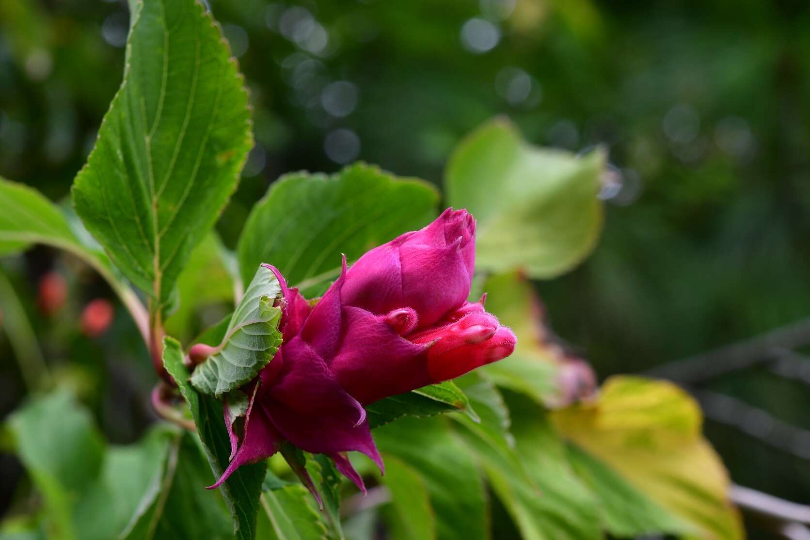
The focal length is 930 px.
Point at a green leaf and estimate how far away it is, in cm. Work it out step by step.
Pixel: (329, 222)
Opposite edges: (237, 251), (435, 189)
Span in the image = sqrt((435 - 237)^2 + (251 - 189)^2) = 207 px
Physical span ≈ 5.4 cm
Distance = focal length * physical span / span in the image = 930 * 5.4 / 207 = 24.3 cm
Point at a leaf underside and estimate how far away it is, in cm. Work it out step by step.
Pixel: (245, 339)
Opposite edges: (214, 394), (277, 279)
Span in the image = sqrt((277 - 214)^2 + (394 - 279)^2) = 131 px
Physical span ≈ 2.4 cm
Distance = focal length * physical span / span in the image = 930 * 2.4 / 131 = 17.0 cm
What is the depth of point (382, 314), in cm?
16.7
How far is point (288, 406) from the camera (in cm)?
17.1
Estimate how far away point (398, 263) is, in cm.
16.7
